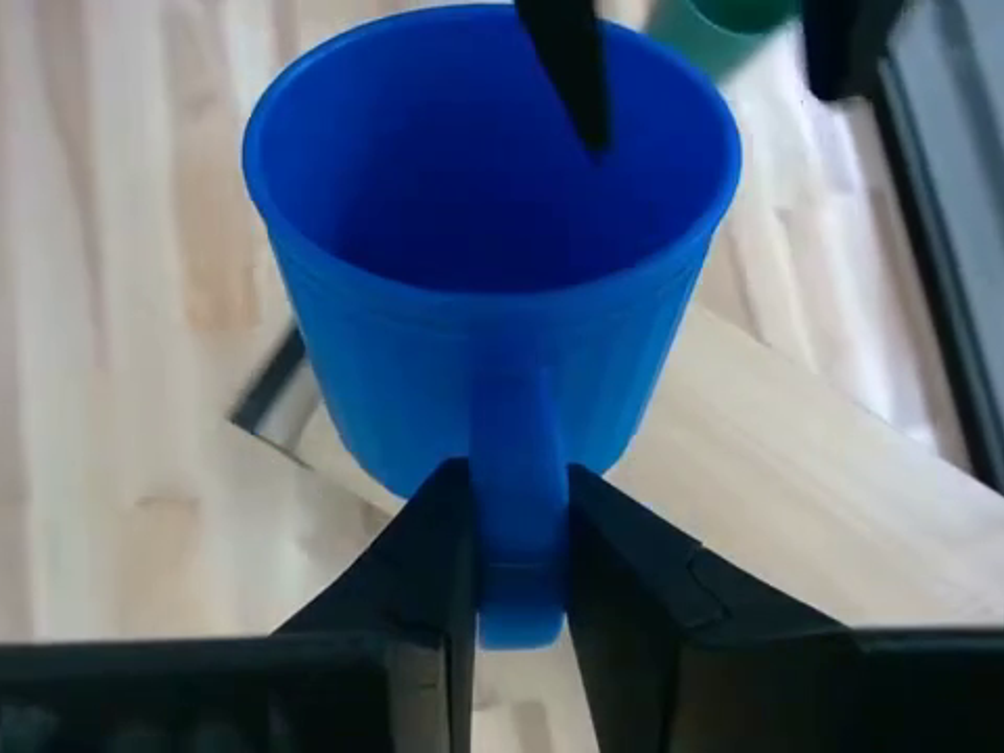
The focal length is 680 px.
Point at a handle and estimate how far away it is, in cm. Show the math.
Pixel: (517, 459)
Opposite edges: (512, 371), (529, 647)
Size in pixels = √((529 − 512)² + (647 − 371)²) = 277 px
Physical size ≈ 4.2 cm
Distance from the camera = focal length × physical size / size in pixels = 680 × 4.2 / 277 = 10.3 cm
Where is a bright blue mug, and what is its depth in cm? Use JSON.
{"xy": [494, 254], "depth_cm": 18.8}
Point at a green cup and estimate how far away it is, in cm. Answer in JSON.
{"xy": [716, 30], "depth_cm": 37.0}
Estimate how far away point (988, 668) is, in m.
0.036
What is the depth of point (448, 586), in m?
0.066
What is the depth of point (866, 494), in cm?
39.5
